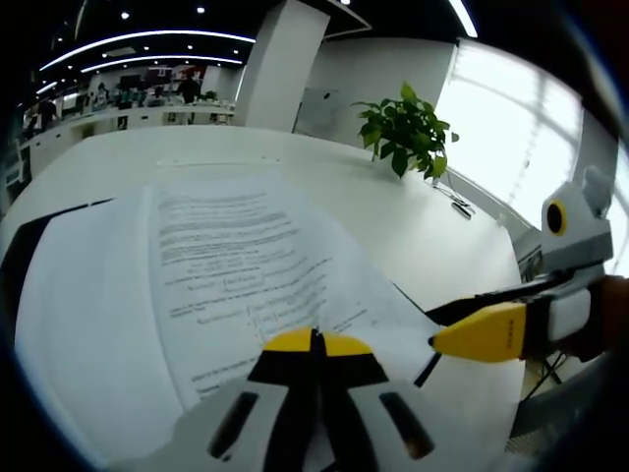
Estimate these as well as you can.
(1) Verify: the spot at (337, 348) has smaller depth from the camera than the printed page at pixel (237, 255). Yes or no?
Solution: Yes
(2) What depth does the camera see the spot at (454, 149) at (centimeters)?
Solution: Approx. 177 cm
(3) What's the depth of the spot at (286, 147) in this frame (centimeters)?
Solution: Approx. 61 cm
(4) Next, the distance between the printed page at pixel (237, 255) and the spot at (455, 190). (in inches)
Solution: Approx. 92 in
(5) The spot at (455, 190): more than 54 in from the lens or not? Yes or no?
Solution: Yes
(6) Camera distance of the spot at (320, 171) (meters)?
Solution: Approx. 0.47 m
